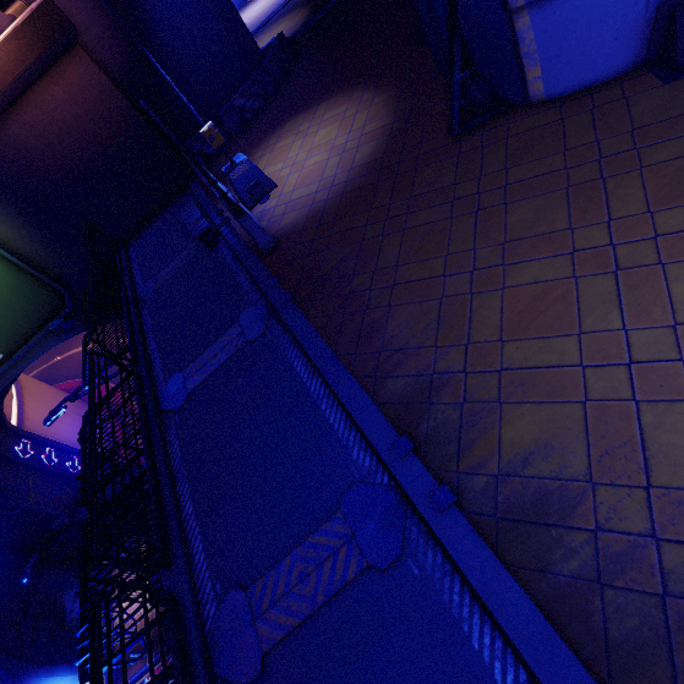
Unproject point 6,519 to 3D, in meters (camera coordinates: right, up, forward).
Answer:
(-17.04, -9.05, 19.64)

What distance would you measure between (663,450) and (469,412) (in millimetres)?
1884

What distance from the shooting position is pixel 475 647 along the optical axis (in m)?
3.61

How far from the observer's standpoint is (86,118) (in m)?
13.2

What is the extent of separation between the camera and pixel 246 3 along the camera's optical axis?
107 ft

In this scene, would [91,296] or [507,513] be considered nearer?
[507,513]

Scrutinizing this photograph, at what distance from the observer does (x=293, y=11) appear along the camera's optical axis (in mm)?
22206

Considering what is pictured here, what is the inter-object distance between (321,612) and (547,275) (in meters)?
5.15

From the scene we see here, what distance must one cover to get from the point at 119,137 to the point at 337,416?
13.6 meters

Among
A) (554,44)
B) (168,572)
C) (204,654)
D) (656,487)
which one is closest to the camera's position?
(656,487)

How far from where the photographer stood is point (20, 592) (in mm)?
19444

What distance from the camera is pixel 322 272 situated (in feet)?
26.0

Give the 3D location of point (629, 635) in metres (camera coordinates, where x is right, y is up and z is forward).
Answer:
(2.36, -2.42, 3.09)

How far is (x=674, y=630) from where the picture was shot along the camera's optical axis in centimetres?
298

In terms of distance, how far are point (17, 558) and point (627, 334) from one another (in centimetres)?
2866

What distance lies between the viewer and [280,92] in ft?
51.2

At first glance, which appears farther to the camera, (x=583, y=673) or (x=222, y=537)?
(x=222, y=537)

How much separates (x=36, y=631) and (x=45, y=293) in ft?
56.0

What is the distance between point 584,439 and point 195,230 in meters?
10.4

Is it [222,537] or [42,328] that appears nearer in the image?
[222,537]

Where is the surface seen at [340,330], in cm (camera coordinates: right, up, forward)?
(-2, 18, 674)

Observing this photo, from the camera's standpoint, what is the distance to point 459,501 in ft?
14.1

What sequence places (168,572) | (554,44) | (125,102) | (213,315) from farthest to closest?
(125,102) → (213,315) → (554,44) → (168,572)
